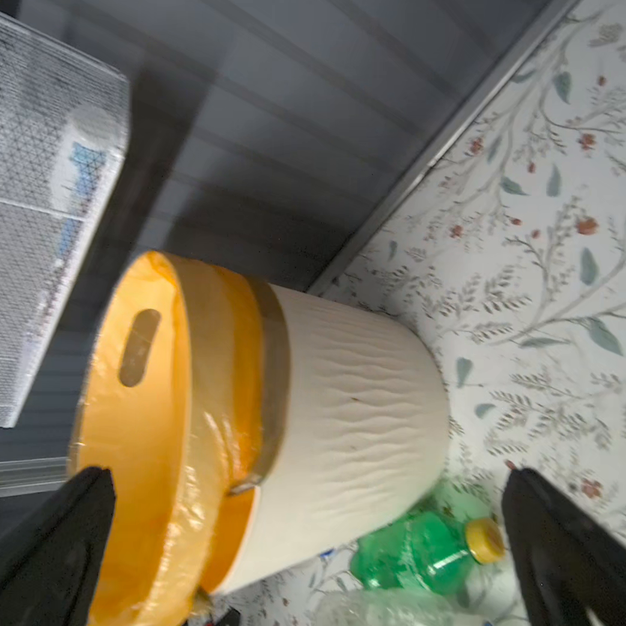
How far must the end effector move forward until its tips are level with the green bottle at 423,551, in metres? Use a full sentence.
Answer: Along the gripper's pointing direction, the green bottle at 423,551 lies ahead of the fingertips by 0.149 metres.
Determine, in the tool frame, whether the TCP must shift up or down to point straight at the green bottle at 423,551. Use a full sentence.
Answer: To aim directly at the green bottle at 423,551, the end effector must shift, in its own frame, down.
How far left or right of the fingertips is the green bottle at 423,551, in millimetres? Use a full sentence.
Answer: In the left-right direction, the green bottle at 423,551 is displaced from the claw by 105 millimetres to the right.
